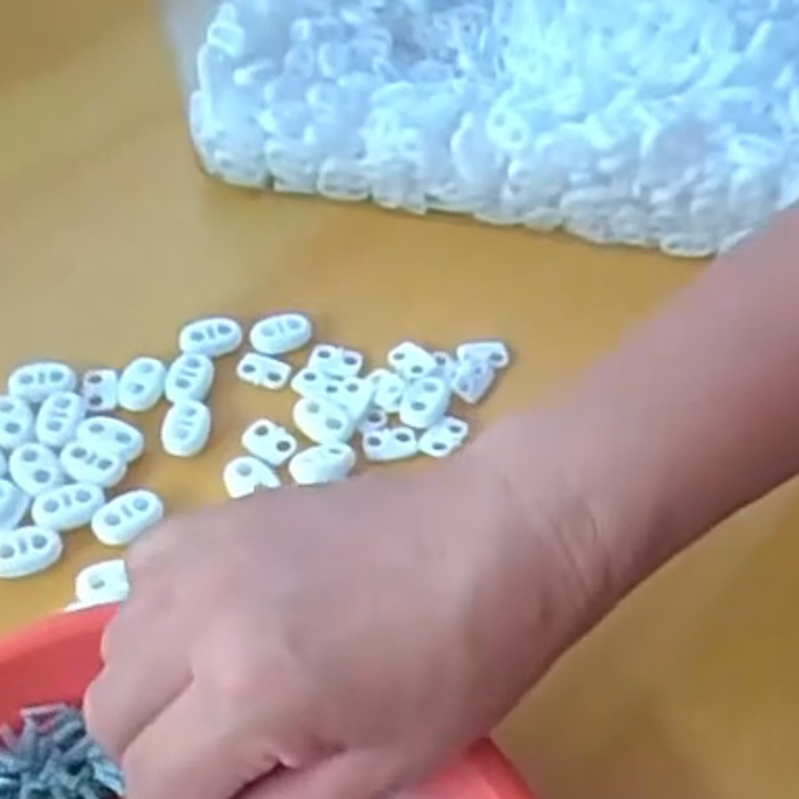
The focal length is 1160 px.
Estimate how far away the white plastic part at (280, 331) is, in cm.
42.2
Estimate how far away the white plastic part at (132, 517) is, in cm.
36.8
